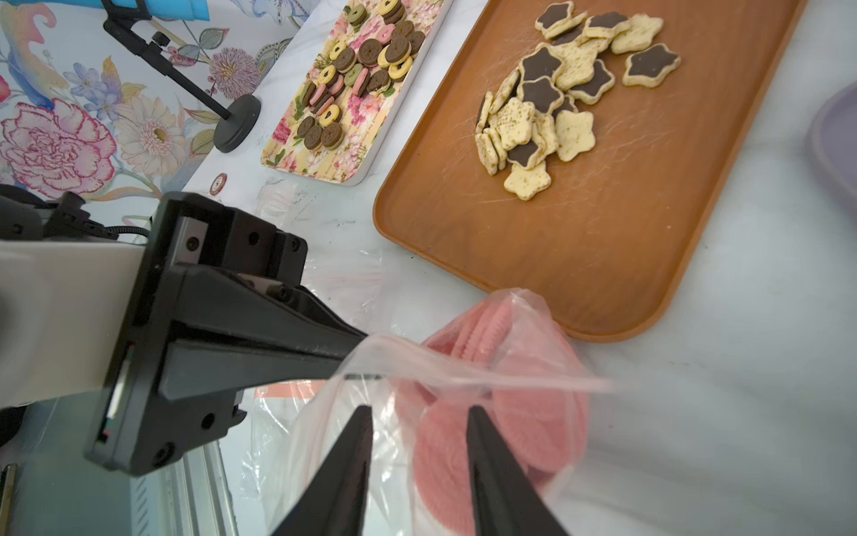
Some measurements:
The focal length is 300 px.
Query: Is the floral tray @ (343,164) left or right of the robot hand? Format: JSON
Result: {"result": "left"}
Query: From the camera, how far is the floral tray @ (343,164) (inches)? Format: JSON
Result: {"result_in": 13.5}
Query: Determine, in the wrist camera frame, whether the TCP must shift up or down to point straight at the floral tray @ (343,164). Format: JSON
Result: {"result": "up"}
